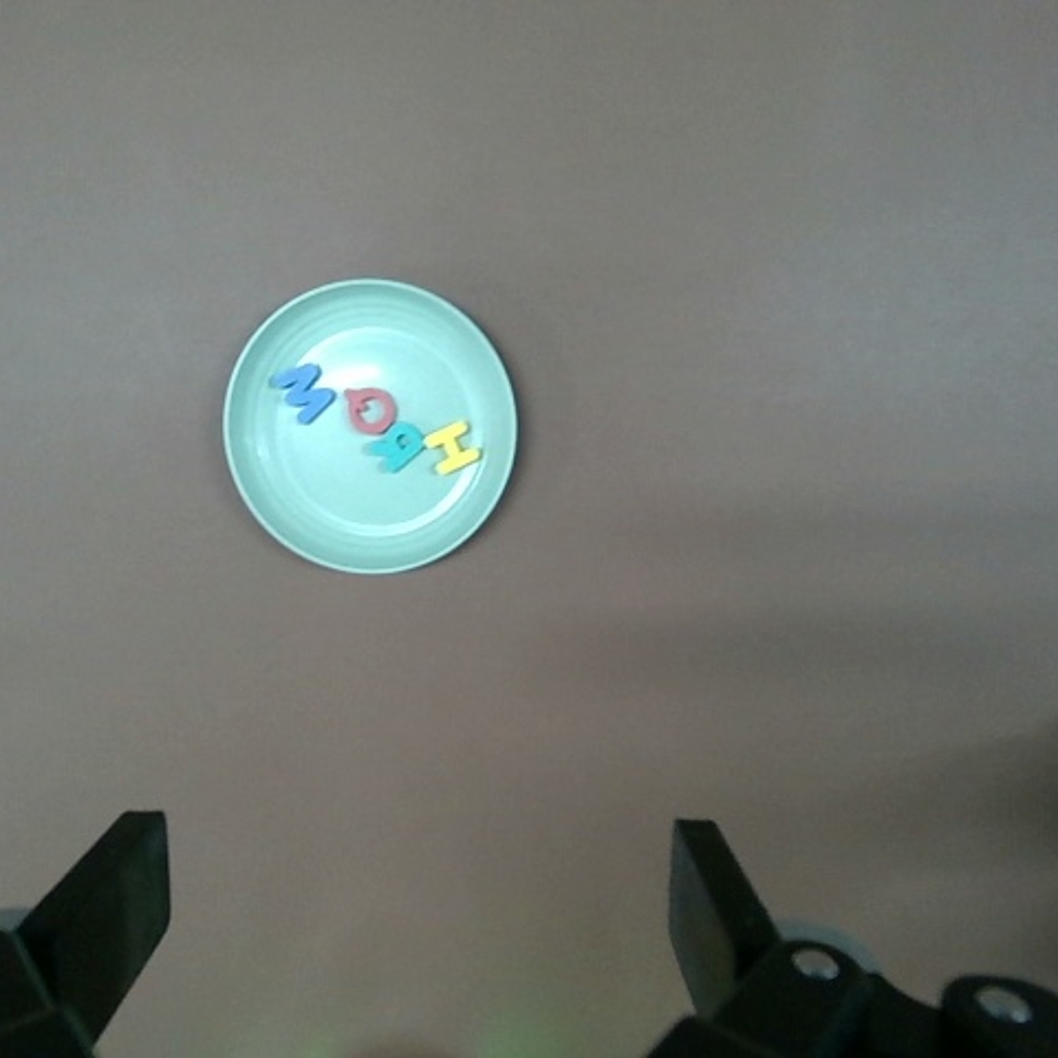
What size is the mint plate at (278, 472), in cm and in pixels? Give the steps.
True size ≈ 20.1 cm
Edges: (371, 278), (371, 574)
Size in pixels = 574 − 278 = 296 px
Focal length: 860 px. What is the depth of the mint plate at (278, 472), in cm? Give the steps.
Distance from the camera = focal length × true size ÷ size in pixels = 860 × 20.1 ÷ 296 = 58.4 cm
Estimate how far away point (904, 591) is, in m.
0.626
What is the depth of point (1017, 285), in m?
0.592
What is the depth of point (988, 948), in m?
0.671
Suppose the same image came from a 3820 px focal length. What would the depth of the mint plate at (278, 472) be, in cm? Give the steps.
Distance from the camera = focal length × true size ÷ size in pixels = 3820 × 20.1 ÷ 296 = 259.4 cm
